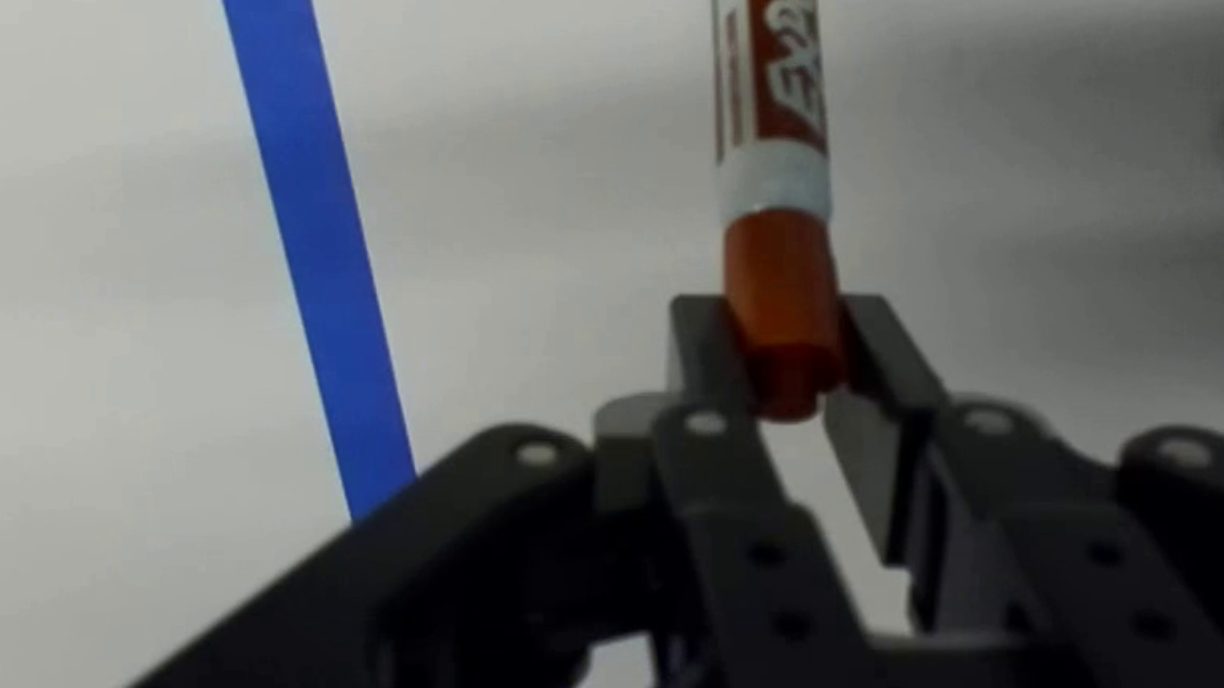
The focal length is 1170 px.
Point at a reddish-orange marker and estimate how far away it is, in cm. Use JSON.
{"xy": [765, 67], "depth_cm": 18.2}
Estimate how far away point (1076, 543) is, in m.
0.10
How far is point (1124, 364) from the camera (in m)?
0.32
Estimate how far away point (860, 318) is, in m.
0.16
